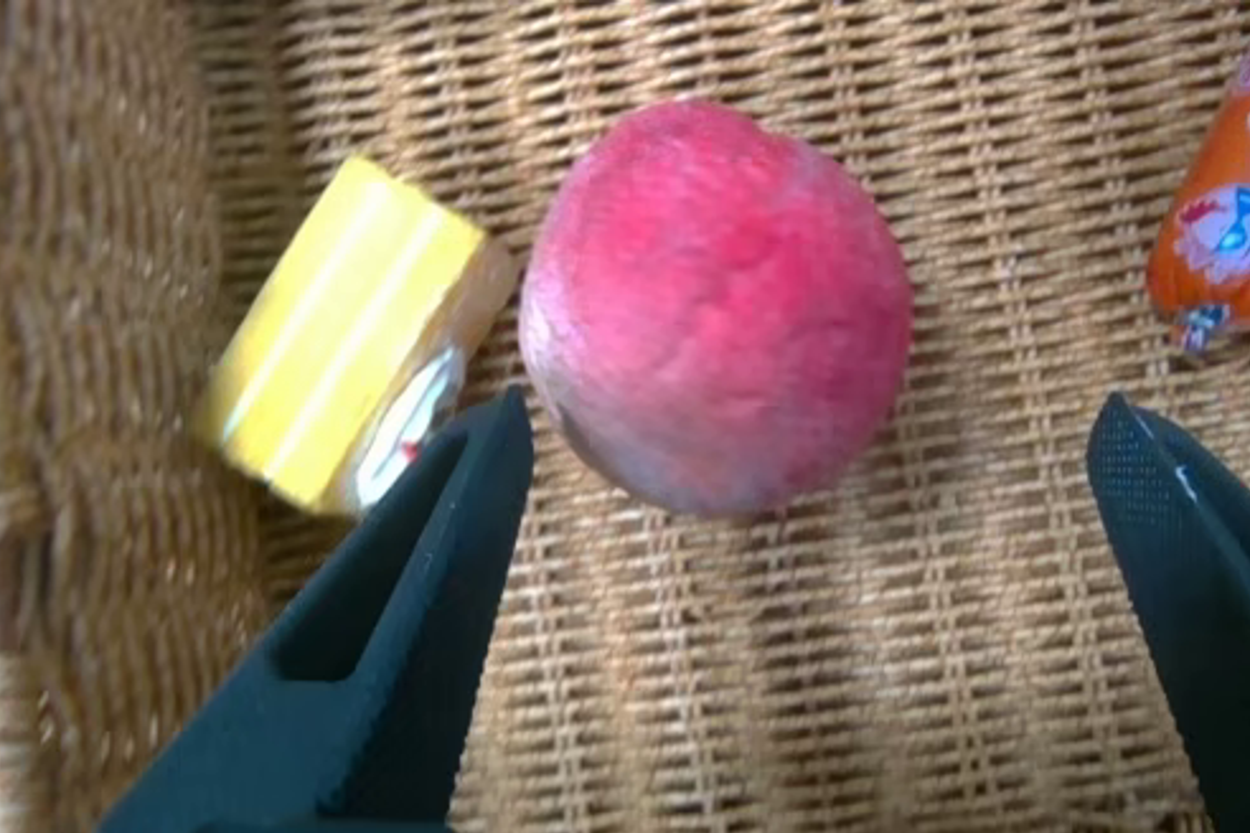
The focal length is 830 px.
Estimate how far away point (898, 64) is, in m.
0.19
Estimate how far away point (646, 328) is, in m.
0.12
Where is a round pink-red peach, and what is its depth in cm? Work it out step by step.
Pixel: (715, 303)
Edge pixels: (539, 228), (893, 405)
Size in pixels = √((893 - 539)² + (405 - 228)²) = 396 px
True size ≈ 6.2 cm
Distance = focal length × true size / size in pixels = 830 × 6.2 / 396 = 13.0 cm
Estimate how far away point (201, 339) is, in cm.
17.2
